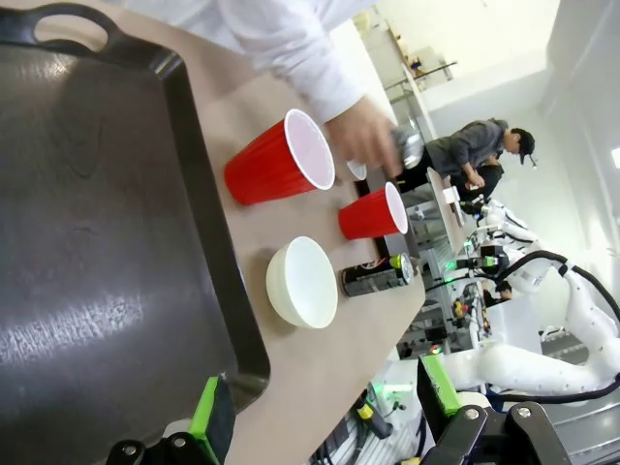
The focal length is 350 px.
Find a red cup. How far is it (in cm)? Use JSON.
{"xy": [287, 162], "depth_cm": 35.1}
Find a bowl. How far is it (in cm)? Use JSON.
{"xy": [302, 290], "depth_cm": 42.5}
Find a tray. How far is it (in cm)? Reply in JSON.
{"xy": [126, 307], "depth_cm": 26.1}
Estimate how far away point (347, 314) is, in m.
0.563
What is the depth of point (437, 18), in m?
2.926
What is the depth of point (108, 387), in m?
0.225
